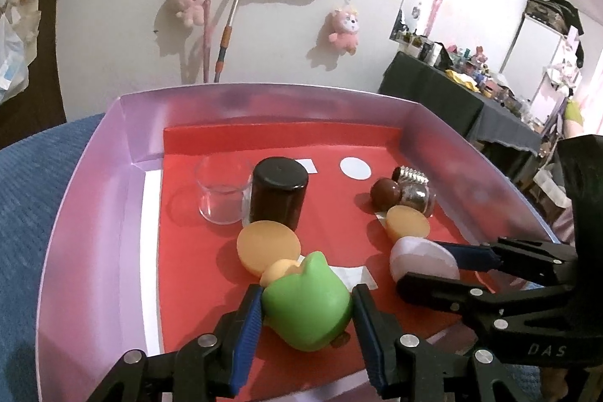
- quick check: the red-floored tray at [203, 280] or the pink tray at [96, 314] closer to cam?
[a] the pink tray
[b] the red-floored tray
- a
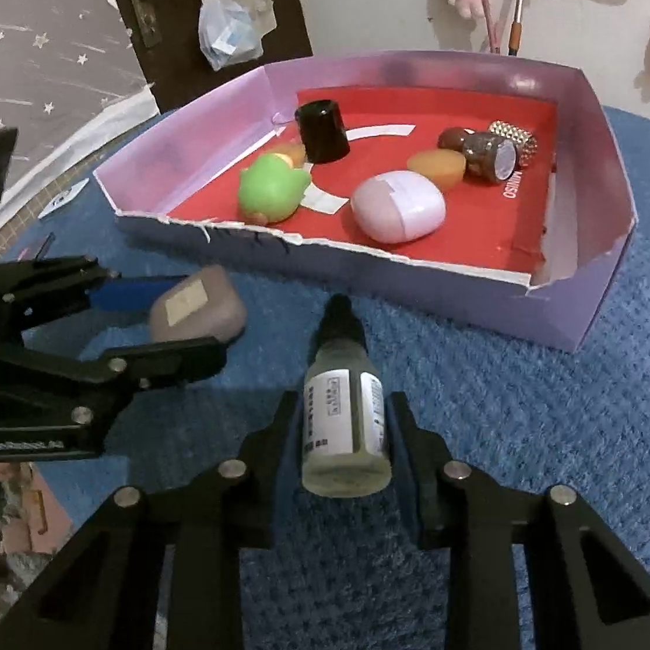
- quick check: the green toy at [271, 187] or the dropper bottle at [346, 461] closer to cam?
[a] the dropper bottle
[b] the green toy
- a
